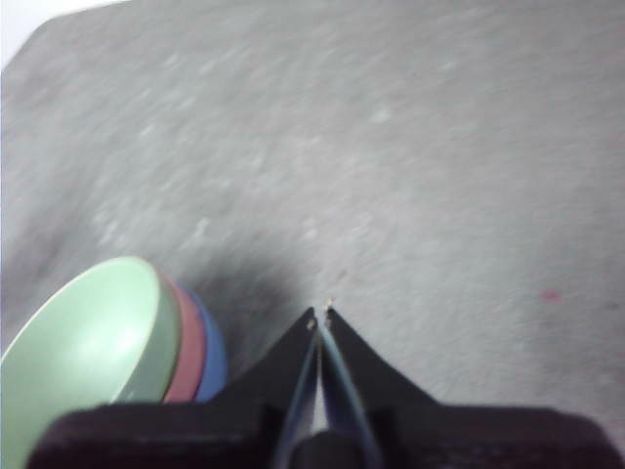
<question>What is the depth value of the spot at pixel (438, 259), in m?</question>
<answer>0.355 metres</answer>
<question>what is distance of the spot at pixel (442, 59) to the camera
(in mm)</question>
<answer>468 millimetres</answer>
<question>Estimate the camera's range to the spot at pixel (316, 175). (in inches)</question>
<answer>17.4 inches</answer>
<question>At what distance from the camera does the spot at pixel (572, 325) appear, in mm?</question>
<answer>301 millimetres</answer>
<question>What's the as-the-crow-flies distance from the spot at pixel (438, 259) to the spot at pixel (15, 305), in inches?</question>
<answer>17.9 inches</answer>
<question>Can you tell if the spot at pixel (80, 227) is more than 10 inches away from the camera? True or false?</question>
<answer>true</answer>
